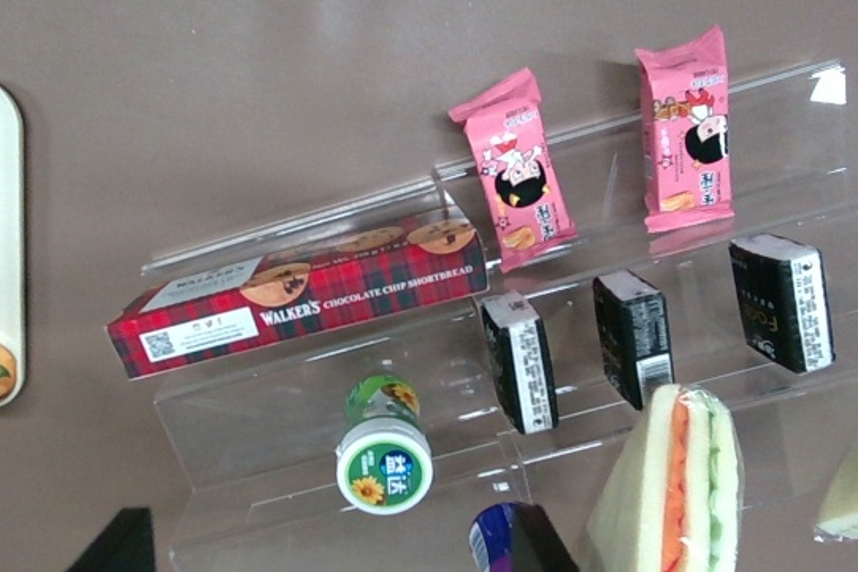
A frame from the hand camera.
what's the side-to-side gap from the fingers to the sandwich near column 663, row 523 right 15.6 cm
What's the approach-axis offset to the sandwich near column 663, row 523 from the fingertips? 14.9 cm
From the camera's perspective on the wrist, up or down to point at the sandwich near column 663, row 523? down
